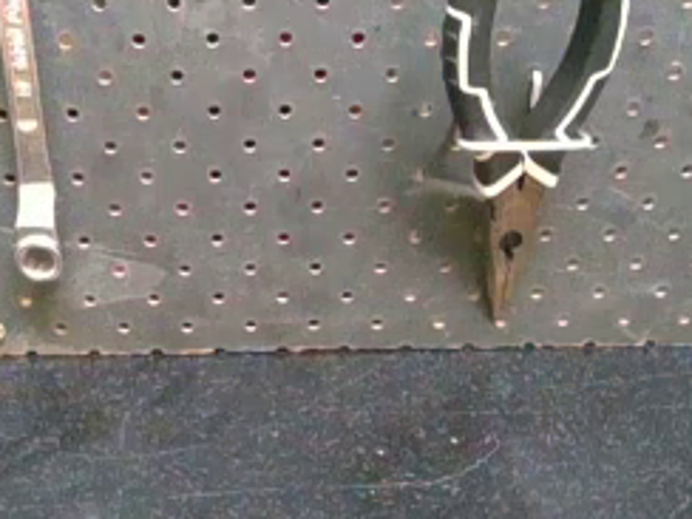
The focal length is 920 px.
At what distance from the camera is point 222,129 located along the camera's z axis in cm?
33.7

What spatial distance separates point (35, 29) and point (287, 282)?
13.6cm

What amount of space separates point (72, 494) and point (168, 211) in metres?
0.111

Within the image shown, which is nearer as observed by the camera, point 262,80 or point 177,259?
point 262,80

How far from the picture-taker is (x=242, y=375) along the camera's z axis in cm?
36.8

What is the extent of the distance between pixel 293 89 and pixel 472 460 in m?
0.148

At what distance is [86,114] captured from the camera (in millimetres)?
328

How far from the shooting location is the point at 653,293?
39.3 cm

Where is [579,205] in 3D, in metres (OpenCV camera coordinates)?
(0.090, -0.021, 0.370)

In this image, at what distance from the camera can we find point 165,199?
1.140ft

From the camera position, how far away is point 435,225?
0.366m

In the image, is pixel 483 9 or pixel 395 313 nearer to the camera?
pixel 483 9

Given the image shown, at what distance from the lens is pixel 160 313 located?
36.9 centimetres

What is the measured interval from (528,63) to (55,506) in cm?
22.8

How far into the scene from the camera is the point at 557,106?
1.035 feet

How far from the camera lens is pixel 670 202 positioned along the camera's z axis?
0.374 metres

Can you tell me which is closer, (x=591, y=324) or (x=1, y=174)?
(x=1, y=174)

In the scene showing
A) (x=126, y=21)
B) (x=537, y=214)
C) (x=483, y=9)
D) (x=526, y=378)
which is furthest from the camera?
(x=526, y=378)

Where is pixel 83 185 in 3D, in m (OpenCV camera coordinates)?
(-0.099, -0.028, 0.340)

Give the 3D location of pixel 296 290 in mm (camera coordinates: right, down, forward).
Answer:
(-21, 13, 372)

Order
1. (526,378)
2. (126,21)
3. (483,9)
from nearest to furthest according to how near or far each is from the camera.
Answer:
(483,9), (126,21), (526,378)

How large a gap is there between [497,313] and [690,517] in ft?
0.348

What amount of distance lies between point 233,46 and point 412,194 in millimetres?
89
